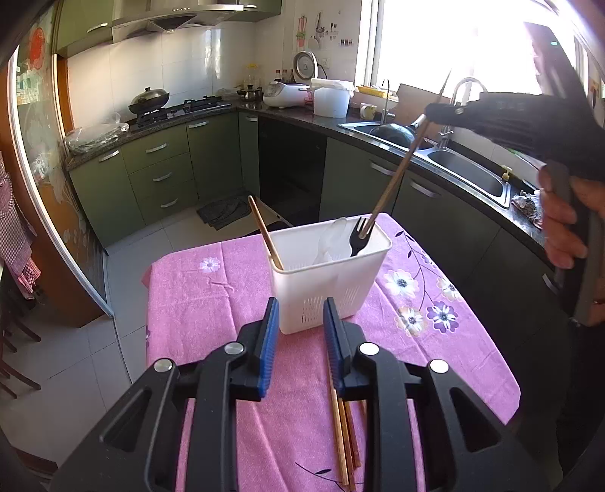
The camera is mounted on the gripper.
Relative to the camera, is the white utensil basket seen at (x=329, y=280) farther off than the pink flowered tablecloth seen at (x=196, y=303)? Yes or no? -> no
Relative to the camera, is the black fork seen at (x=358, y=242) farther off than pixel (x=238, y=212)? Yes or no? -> no
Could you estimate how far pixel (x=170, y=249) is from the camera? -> 145.2 centimetres
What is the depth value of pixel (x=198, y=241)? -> 152.9 centimetres
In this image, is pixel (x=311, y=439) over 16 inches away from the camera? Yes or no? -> no
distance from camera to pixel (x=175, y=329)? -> 32.7 centimetres
